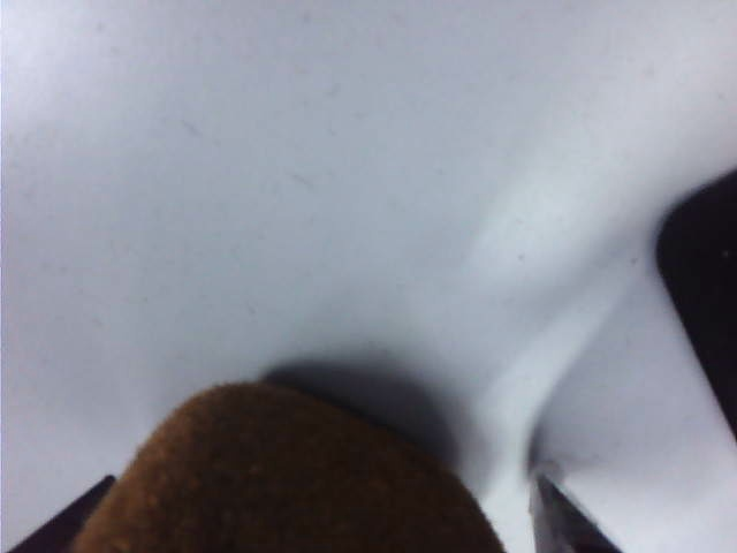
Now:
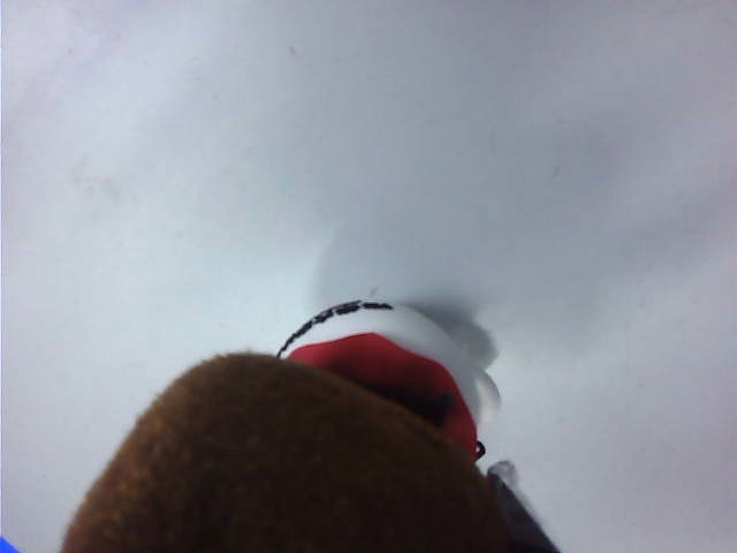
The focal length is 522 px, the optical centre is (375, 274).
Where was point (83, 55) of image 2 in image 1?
out of view
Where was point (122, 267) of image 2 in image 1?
out of view
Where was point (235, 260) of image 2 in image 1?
out of view
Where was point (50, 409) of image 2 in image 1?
out of view
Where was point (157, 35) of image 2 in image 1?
out of view
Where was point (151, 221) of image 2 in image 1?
out of view
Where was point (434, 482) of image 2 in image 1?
on the gripper
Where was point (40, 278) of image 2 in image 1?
out of view
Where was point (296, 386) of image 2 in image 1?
on the gripper
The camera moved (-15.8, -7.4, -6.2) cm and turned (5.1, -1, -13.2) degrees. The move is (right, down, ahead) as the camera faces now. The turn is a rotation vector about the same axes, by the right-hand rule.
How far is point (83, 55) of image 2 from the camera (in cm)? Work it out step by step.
Match in image 1: out of view, so can't triangulate
Depth by eye ~ 15.0 cm
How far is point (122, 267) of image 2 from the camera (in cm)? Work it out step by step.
Match in image 1: out of view, so can't triangulate
Depth by eye ~ 16.9 cm
